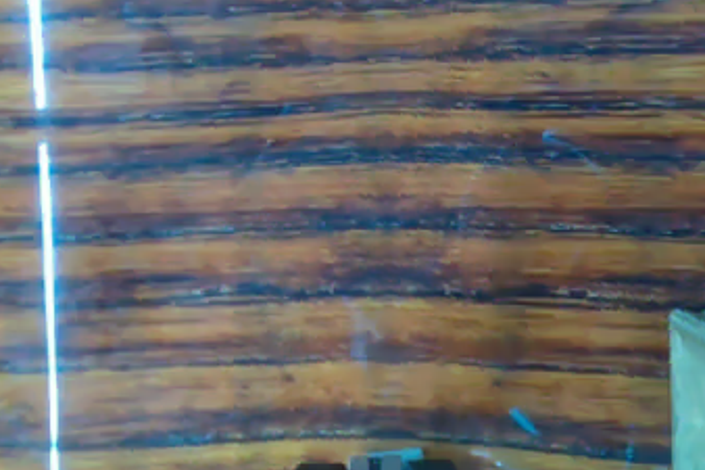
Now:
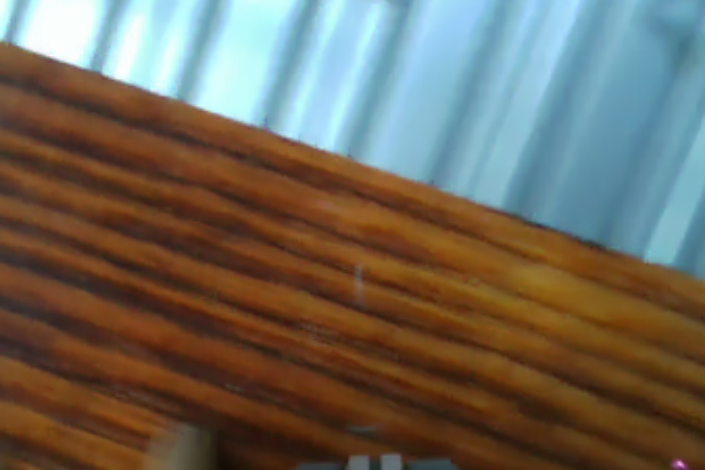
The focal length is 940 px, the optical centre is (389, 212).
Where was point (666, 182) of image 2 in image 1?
out of view
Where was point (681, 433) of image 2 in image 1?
out of view
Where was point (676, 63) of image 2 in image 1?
out of view
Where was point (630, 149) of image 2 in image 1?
out of view
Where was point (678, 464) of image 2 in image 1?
out of view
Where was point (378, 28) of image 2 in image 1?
out of view
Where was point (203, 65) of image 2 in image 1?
out of view
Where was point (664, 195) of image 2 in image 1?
out of view
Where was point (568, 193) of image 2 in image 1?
out of view
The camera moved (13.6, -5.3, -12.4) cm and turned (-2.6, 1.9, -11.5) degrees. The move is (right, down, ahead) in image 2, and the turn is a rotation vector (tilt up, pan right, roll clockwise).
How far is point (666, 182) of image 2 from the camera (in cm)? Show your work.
Match in image 1: out of view, so can't triangulate
Depth ≈ 40.4 cm
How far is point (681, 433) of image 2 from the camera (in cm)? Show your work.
Match in image 1: out of view, so can't triangulate
Depth ≈ 41.6 cm
